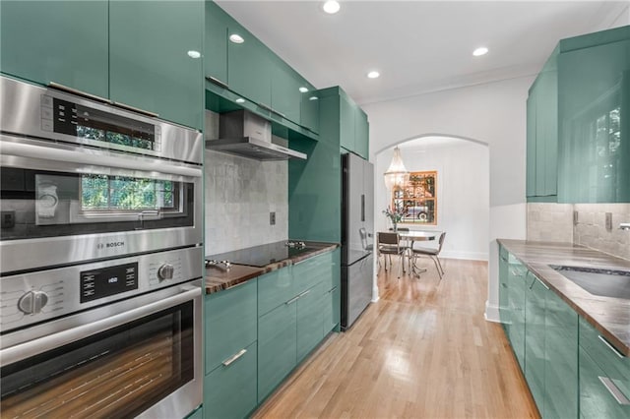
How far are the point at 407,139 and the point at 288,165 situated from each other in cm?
165

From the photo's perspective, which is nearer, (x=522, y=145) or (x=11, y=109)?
(x=11, y=109)

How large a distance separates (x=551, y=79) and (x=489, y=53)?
0.78 meters

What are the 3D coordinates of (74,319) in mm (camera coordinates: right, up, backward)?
(-743, -339, -884)

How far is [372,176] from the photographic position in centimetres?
375

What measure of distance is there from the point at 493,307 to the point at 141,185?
12.1 feet

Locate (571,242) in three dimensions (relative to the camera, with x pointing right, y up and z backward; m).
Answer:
(2.55, -0.33, -2.84)

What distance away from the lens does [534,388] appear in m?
1.82

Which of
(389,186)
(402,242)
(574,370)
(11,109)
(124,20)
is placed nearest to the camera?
(11,109)

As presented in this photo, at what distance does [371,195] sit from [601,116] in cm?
222

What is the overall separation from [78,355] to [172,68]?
1.12 meters

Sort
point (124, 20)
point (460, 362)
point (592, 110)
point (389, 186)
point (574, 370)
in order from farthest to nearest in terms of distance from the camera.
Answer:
point (389, 186) > point (460, 362) > point (592, 110) > point (574, 370) > point (124, 20)

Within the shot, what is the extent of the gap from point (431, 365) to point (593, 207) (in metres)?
1.92

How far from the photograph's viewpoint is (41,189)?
83cm

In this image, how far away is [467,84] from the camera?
3.35 meters

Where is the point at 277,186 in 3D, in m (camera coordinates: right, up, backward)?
(-0.39, 0.24, -2.94)

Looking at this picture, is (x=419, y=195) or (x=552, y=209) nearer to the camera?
(x=552, y=209)

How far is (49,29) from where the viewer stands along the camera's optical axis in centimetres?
83

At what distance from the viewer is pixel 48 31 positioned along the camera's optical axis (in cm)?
83

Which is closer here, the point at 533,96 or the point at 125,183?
the point at 125,183

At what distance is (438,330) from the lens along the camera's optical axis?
3.01m

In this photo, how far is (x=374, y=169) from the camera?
3818 millimetres

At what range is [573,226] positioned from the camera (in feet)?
9.33
